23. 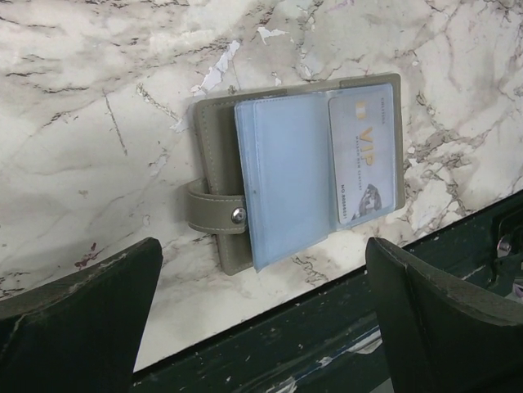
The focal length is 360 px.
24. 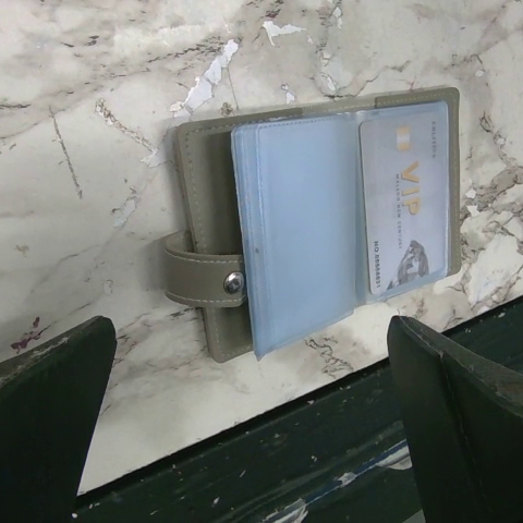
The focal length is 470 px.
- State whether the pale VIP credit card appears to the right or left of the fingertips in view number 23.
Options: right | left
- right
